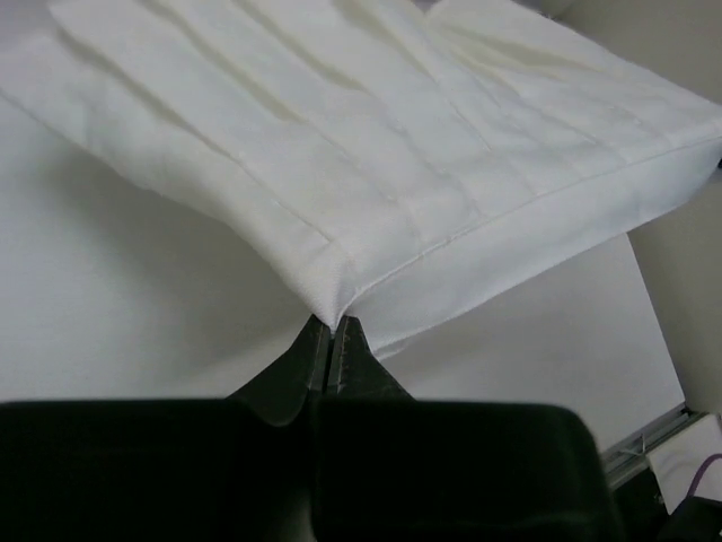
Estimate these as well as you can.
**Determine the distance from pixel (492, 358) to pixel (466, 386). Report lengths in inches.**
I'd say 2.1in.

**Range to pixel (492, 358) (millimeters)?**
That's 557mm.

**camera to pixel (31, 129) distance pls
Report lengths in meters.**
The camera is 0.393m from pixel (31, 129).

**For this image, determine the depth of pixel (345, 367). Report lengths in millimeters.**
97mm, roughly.

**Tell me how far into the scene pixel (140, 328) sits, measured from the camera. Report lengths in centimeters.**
Somewhere near 40.0cm.

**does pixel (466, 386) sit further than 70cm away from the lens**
nope

